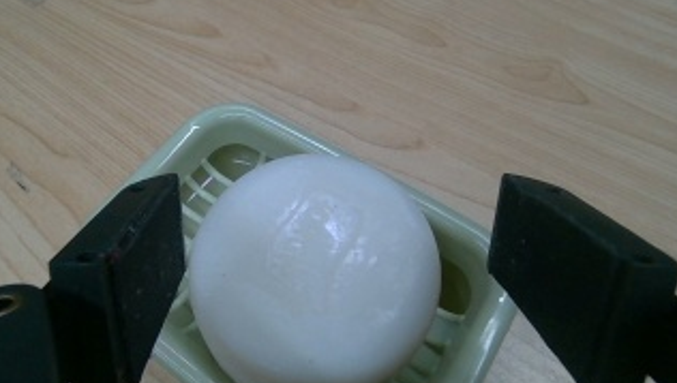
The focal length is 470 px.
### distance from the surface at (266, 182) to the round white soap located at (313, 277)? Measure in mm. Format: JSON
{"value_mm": 29}

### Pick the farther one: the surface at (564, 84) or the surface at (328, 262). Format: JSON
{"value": "surface at (564, 84)"}

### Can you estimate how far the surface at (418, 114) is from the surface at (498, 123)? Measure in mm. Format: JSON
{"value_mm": 33}

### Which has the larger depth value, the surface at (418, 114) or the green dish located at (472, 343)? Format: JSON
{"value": "surface at (418, 114)"}

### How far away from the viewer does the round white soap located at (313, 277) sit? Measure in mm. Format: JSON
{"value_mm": 113}

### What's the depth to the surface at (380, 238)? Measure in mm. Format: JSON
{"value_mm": 119}

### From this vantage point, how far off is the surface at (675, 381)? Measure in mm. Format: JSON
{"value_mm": 68}

